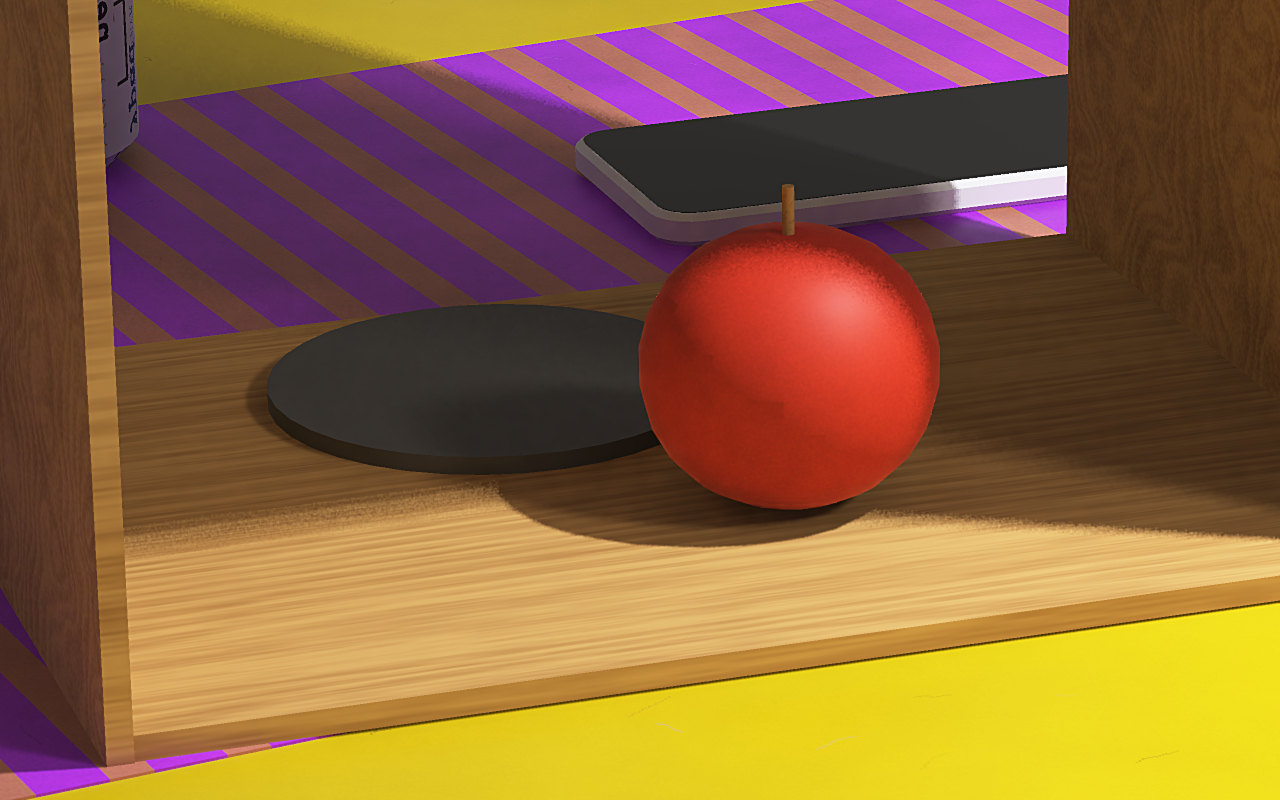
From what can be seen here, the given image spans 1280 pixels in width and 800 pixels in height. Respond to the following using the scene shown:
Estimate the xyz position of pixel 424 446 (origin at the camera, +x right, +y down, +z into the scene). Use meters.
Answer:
(-0.045, 0.010, 1.203)

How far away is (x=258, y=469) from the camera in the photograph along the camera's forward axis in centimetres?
120.3

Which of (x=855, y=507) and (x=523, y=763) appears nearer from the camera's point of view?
(x=523, y=763)

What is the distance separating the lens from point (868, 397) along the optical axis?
45.20 inches

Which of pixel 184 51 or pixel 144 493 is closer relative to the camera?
pixel 144 493

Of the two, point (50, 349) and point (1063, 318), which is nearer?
point (50, 349)

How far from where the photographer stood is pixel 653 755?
1074mm

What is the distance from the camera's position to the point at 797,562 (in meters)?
1.149

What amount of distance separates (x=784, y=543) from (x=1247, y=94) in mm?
156

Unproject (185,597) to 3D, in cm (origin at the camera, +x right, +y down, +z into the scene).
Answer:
(-9.0, 3.9, 113.6)

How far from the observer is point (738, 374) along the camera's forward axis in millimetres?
1145

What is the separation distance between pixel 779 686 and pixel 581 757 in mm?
50

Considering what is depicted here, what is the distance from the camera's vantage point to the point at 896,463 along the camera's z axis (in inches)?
45.89

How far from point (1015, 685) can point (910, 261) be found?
0.237 metres

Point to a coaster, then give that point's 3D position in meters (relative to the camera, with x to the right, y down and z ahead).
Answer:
(469, 390), at (-0.037, -0.002, 1.234)

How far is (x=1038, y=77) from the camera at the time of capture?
147.7 centimetres

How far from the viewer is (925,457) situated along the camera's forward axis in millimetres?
1203

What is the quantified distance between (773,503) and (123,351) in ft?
0.599
